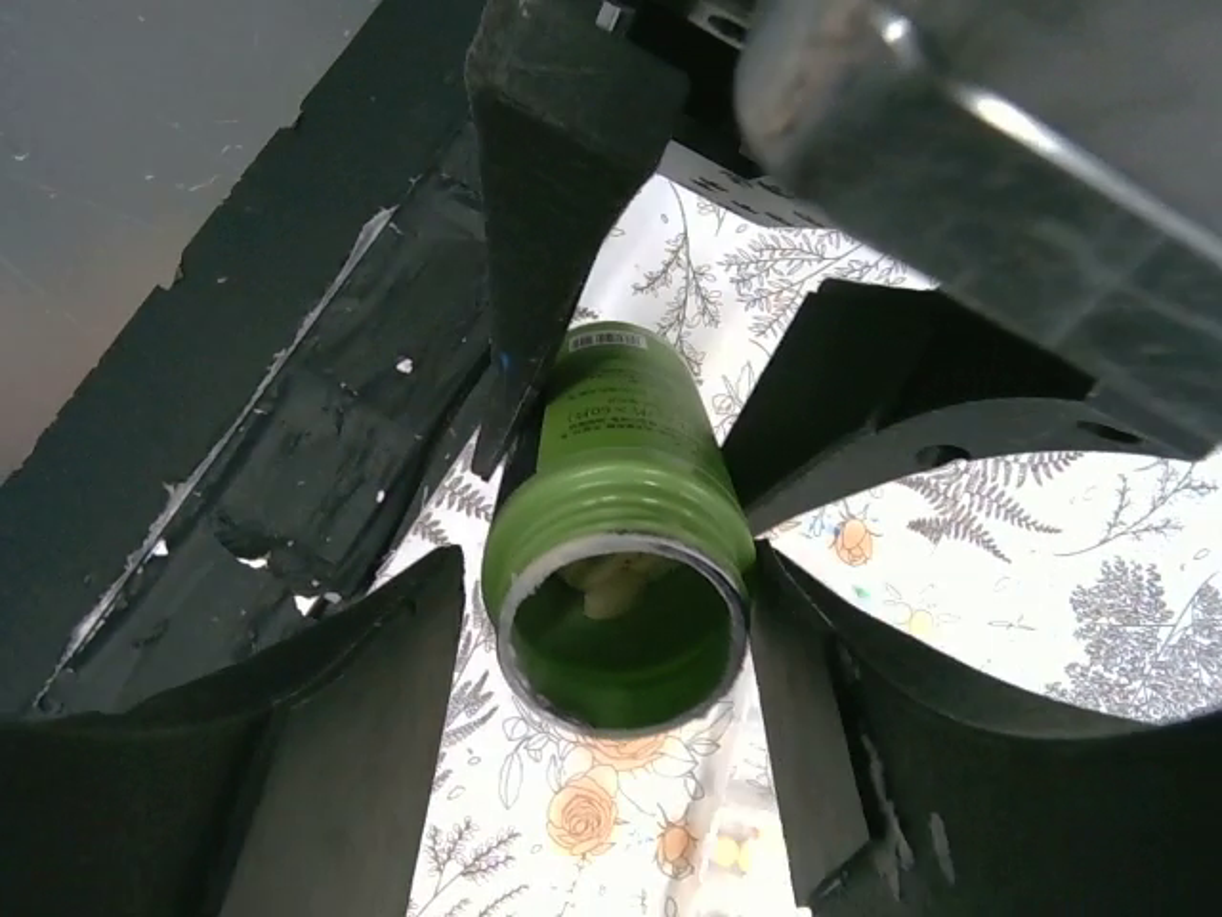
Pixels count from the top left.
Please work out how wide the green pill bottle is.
45 mm
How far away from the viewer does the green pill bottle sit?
117 mm
